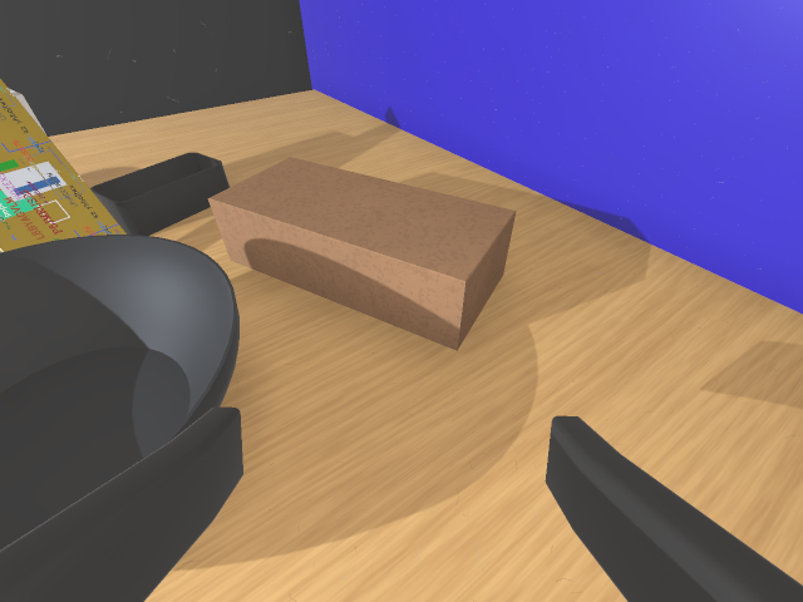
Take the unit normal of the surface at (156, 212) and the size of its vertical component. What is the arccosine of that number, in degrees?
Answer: 90
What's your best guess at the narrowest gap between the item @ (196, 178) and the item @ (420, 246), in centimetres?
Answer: 10.1
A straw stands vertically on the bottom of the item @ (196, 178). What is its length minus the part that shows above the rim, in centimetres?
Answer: 3.8
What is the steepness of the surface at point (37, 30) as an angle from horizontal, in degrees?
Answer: 90
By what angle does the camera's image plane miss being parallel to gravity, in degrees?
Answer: 42
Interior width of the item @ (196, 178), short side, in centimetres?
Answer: 5.9
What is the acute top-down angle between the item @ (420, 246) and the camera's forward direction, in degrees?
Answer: 60
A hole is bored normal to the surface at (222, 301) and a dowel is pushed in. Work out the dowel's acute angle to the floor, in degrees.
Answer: 24
